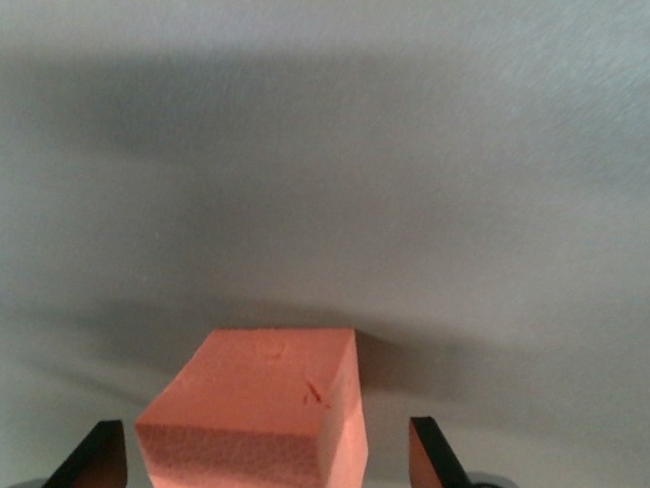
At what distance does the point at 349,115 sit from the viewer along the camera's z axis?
16.3cm

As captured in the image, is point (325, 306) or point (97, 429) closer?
point (97, 429)

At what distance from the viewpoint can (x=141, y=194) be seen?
18.4 cm

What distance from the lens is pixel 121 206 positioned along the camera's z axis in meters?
0.187

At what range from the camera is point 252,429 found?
4.91 inches

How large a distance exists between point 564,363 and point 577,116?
0.086m

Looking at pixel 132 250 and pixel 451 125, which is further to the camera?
pixel 132 250

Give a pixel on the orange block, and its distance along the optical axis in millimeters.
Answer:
[261, 438], 124 millimeters

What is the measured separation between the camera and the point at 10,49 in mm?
175

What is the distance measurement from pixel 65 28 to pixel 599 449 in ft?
0.819

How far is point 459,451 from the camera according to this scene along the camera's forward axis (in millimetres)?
192

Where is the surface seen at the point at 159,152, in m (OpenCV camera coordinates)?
(-0.062, -0.034, 0.178)

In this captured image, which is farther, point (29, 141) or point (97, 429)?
point (29, 141)

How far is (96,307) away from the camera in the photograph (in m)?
0.203

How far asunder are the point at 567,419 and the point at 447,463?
86 millimetres

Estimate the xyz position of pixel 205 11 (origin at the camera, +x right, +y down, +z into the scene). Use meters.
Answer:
(-0.040, -0.077, 0.159)

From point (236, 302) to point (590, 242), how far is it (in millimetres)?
128

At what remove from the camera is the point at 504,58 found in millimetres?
151
